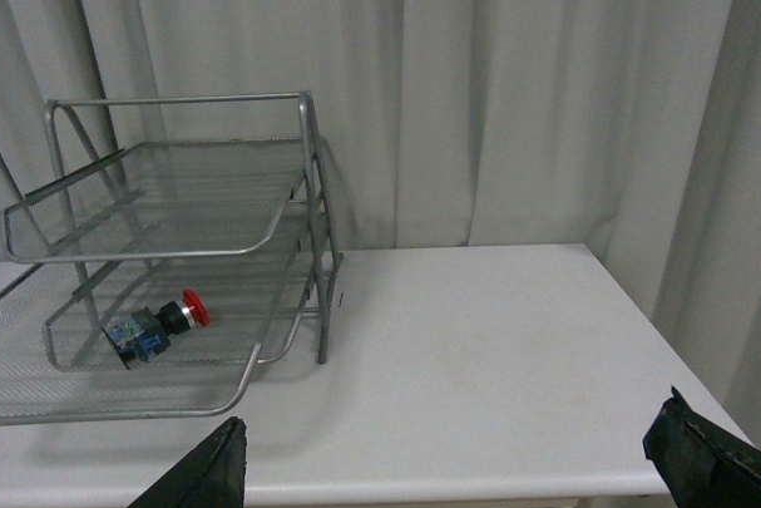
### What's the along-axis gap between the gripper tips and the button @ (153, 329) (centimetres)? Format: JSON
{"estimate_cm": 31}

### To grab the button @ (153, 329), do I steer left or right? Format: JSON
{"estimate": "left"}

